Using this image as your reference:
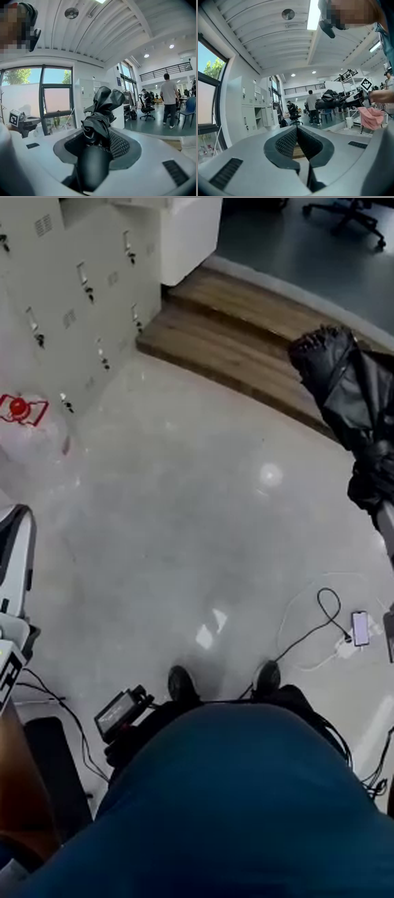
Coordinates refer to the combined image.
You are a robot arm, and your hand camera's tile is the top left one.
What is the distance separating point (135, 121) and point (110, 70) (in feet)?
8.773

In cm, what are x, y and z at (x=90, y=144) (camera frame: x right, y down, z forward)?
(-1.3, 8.7, 9.1)

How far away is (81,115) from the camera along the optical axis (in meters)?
1.215

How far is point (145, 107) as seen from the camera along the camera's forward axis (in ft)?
7.901

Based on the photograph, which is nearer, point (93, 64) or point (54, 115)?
point (54, 115)

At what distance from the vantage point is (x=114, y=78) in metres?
2.730

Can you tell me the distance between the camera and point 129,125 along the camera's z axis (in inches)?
81.26

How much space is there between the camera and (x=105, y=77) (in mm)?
2378

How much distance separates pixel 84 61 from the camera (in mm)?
1820

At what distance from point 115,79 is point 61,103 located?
99.32 inches

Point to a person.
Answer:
(169, 100)

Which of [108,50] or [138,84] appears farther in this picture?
[138,84]

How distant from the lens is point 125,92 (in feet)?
9.995

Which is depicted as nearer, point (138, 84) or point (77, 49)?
point (77, 49)

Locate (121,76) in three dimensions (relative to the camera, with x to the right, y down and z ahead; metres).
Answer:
(1.583, -1.450, 3.695)

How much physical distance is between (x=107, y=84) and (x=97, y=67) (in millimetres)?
1029

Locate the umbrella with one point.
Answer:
(102, 107)

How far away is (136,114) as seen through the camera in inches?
98.74

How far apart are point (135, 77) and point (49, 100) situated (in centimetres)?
657.1
